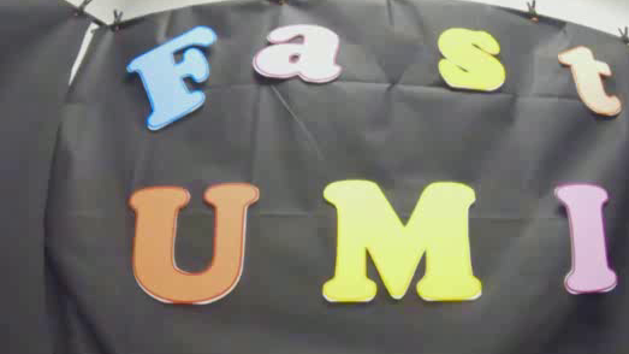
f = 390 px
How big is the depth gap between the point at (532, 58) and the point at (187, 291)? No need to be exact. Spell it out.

Thirty-two centimetres

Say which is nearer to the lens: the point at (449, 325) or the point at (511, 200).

The point at (449, 325)

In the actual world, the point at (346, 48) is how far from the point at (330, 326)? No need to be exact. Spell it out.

Eighty-nine centimetres

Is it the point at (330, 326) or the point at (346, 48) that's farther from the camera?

The point at (346, 48)

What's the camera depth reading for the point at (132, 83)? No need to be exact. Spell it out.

One hundred eleven centimetres

